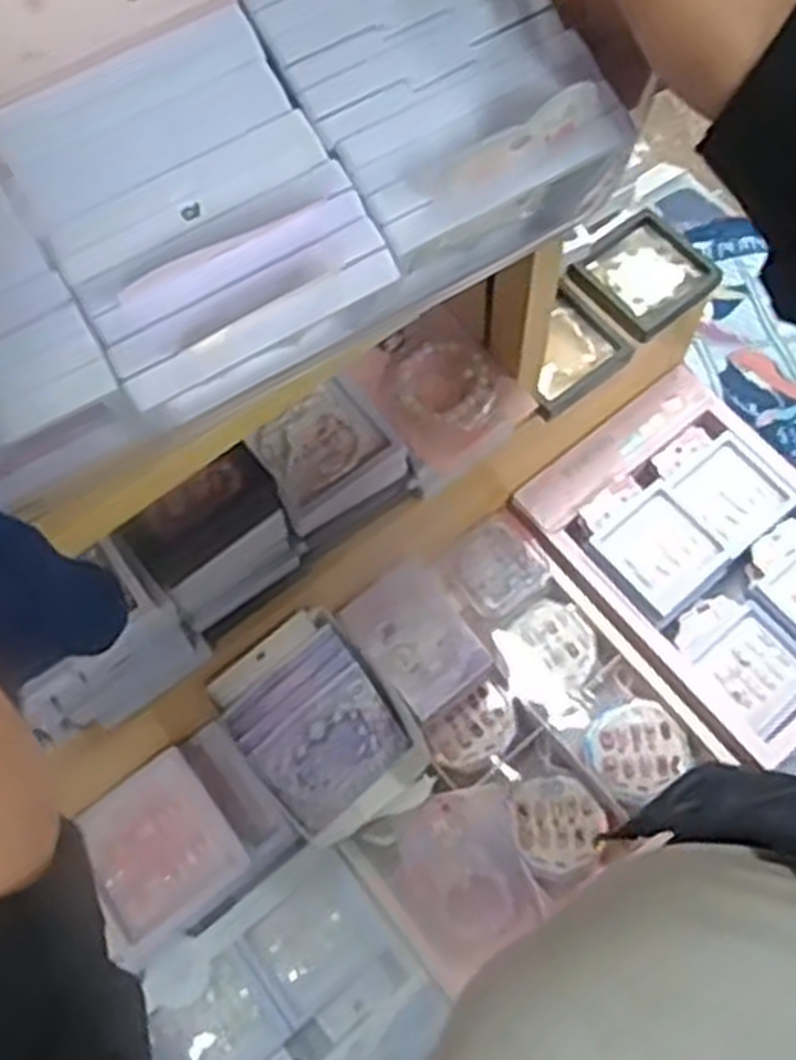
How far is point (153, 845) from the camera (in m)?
0.788
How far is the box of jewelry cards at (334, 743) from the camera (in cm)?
82.4
